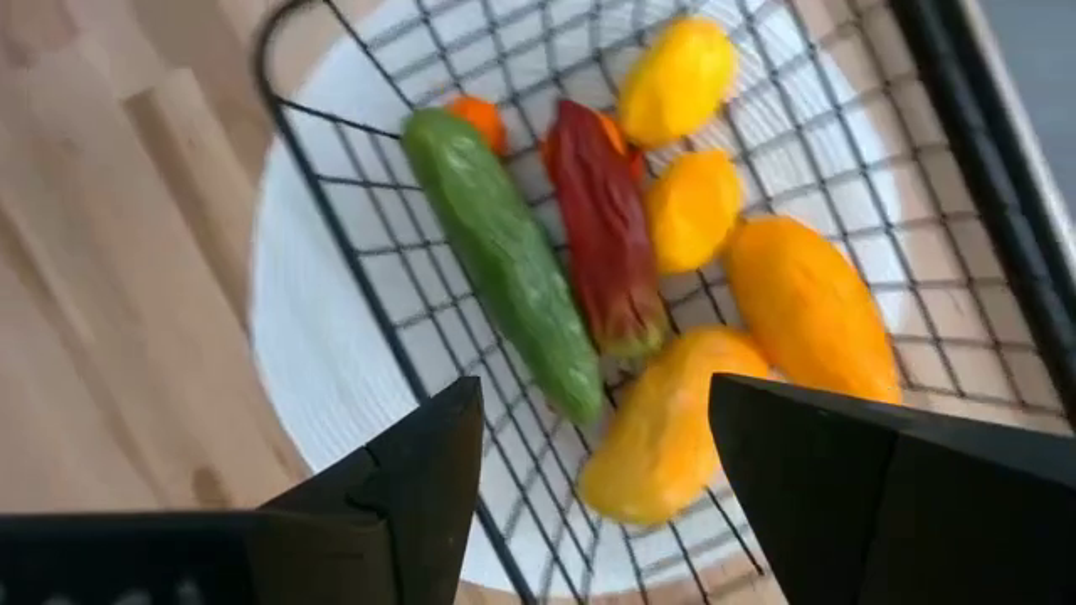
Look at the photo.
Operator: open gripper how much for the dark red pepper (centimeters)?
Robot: 3.7 cm
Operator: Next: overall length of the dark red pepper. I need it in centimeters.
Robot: 12.4 cm
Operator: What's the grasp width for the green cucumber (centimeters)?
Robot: 4.2 cm
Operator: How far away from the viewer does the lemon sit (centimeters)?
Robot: 25.8 cm
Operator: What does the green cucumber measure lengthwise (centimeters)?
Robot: 16.7 cm
